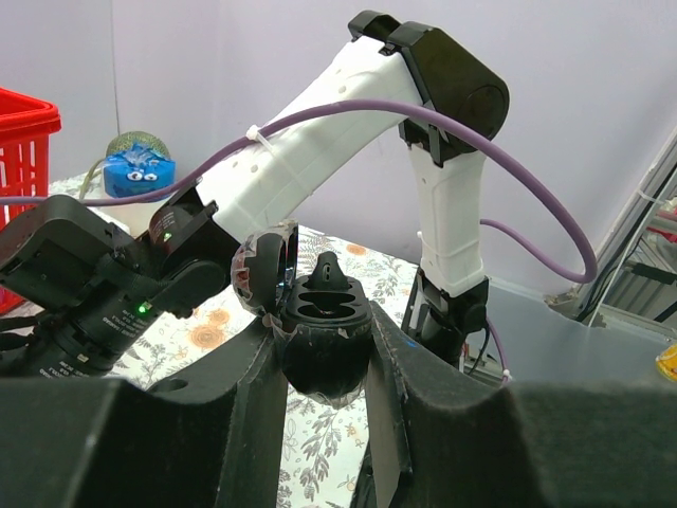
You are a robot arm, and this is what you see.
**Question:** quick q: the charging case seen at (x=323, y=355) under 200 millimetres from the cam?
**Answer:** yep

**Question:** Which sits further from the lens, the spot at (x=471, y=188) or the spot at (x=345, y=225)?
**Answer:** spot at (x=345, y=225)

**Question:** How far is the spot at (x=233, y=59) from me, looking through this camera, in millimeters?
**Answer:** 788

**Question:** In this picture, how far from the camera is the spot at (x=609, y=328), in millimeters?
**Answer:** 758

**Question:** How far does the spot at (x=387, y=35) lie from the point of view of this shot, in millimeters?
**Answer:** 319

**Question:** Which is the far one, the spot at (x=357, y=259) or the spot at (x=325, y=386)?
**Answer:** spot at (x=357, y=259)

